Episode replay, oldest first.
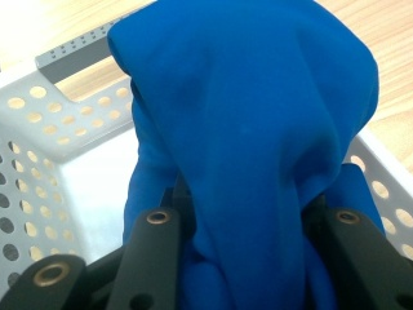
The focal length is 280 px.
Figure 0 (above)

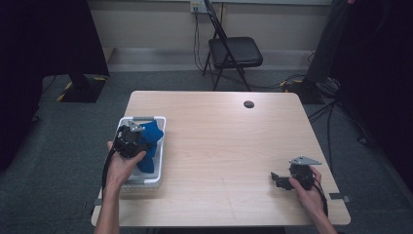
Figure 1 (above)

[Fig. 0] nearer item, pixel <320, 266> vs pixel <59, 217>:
pixel <320, 266>
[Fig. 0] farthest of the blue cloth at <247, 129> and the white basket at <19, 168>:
white basket
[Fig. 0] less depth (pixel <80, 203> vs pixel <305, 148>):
pixel <305, 148>
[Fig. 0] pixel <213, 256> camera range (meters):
0.070
